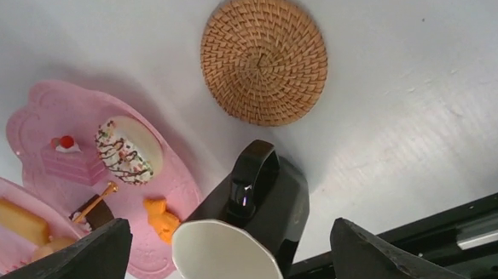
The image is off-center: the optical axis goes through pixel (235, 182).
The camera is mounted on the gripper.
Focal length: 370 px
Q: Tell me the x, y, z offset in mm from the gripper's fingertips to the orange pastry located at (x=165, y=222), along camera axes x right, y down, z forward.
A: -75, 27, 252
